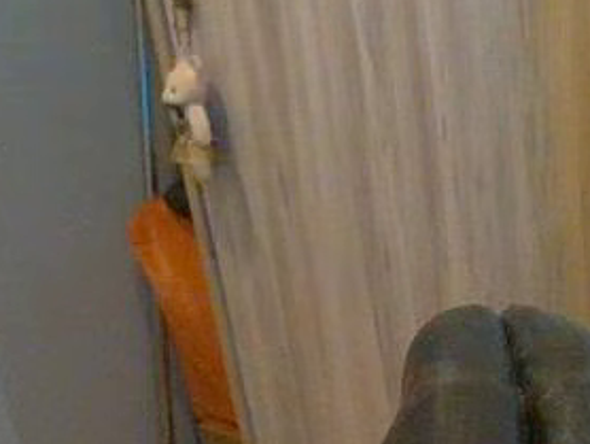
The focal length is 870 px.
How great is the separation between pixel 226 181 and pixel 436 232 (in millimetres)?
259

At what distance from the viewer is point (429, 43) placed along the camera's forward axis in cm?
68.9

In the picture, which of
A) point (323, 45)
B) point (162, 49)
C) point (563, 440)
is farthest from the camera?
point (162, 49)

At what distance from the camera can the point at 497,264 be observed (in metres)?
0.699

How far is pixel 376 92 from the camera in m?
0.740

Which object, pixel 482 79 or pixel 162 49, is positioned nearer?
pixel 482 79

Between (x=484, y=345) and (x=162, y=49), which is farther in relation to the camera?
(x=162, y=49)

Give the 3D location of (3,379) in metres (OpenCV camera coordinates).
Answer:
(-0.353, 0.195, 1.112)

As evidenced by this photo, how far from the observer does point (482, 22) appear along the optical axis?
0.649 metres

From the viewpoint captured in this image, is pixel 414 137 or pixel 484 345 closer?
pixel 484 345

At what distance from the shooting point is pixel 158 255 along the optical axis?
1.137 meters

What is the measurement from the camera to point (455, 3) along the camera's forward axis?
661 millimetres

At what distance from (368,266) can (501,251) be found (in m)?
0.152

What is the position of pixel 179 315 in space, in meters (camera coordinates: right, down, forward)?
(-0.144, 0.121, 1.130)

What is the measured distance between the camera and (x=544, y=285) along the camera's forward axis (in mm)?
671

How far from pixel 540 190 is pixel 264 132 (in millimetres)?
300

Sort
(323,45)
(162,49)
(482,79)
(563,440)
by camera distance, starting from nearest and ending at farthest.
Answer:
(563,440), (482,79), (323,45), (162,49)

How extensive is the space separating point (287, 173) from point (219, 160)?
0.092m

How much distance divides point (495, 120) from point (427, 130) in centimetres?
6.7

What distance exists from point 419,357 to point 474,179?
0.625 meters

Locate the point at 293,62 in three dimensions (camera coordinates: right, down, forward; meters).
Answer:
(0.002, -0.143, 0.798)

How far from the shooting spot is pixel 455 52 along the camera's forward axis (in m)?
0.673

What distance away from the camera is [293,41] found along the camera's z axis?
791mm
